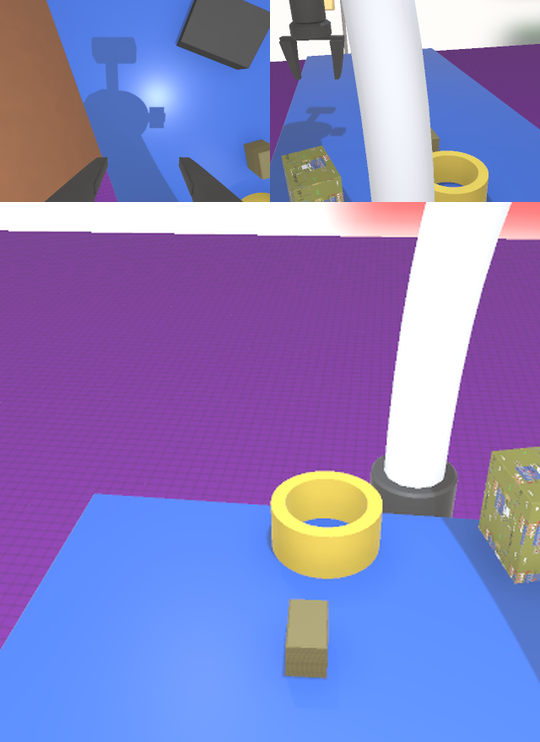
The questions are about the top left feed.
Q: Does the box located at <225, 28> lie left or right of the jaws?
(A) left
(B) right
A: (B) right
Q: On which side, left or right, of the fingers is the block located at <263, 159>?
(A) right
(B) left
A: (A) right
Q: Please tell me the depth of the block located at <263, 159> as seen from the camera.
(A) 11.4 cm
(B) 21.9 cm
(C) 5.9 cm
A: (B) 21.9 cm
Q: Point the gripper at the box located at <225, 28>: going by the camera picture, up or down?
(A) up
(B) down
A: (A) up
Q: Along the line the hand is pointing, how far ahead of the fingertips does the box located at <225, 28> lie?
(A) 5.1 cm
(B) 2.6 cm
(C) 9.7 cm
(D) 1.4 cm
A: (C) 9.7 cm
